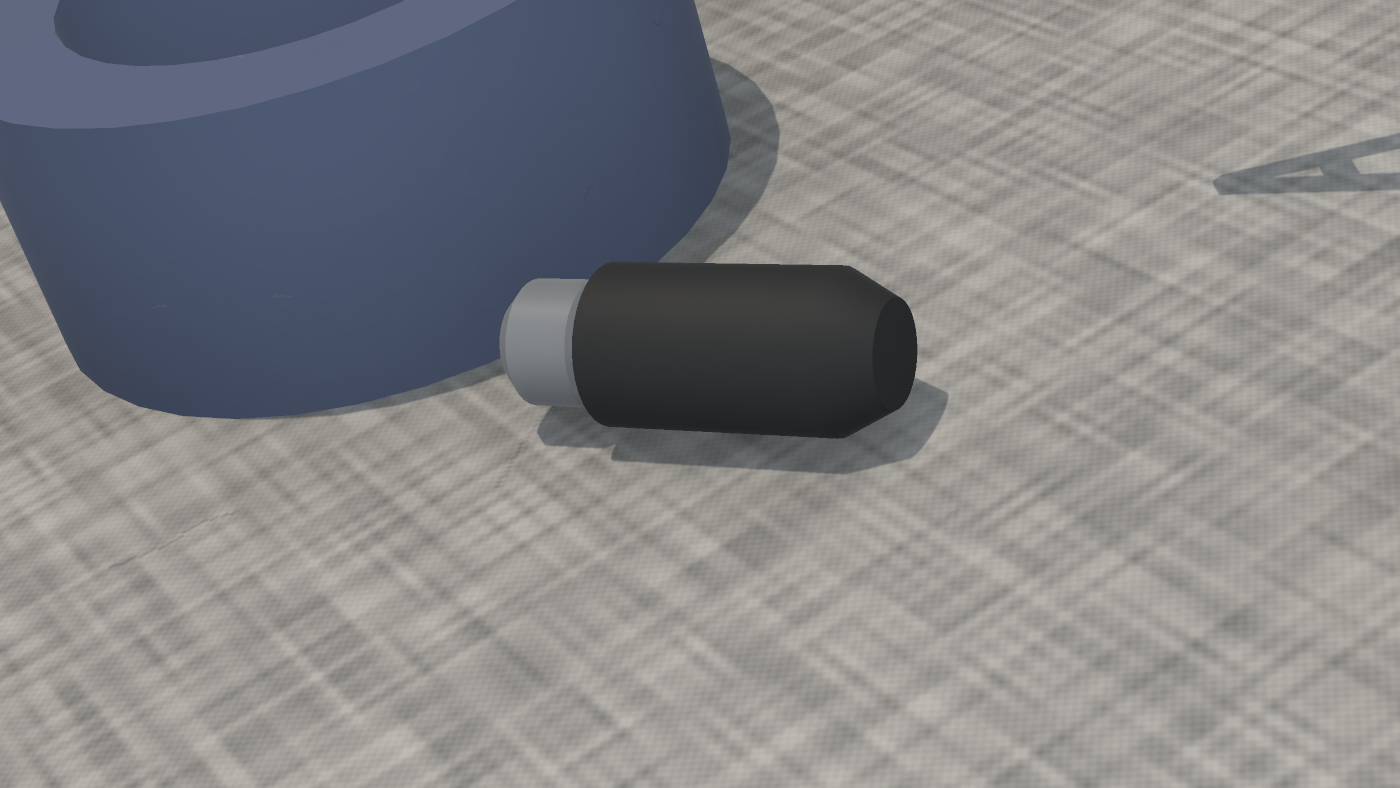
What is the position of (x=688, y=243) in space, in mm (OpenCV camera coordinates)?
(-2, -22, 360)

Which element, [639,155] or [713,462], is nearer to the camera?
[713,462]

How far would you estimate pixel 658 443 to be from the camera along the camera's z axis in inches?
12.52

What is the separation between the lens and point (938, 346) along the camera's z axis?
321 mm

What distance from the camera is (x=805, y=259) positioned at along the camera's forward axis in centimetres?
34.8

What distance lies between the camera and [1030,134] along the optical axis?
362mm

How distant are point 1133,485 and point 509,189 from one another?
0.100m

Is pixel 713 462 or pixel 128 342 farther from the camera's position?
pixel 128 342

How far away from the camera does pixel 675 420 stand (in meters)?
0.310

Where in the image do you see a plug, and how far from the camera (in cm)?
(714, 347), 30.1 cm

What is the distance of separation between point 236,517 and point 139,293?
38 mm

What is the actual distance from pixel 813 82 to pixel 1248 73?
2.80 inches

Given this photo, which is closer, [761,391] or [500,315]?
[761,391]

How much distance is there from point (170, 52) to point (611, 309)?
12.5 centimetres

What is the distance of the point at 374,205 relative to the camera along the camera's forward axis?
1.081ft

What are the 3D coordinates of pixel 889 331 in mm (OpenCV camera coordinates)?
(23, -8, 299)

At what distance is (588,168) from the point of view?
34.3 centimetres

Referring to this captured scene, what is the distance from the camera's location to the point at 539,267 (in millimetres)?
343
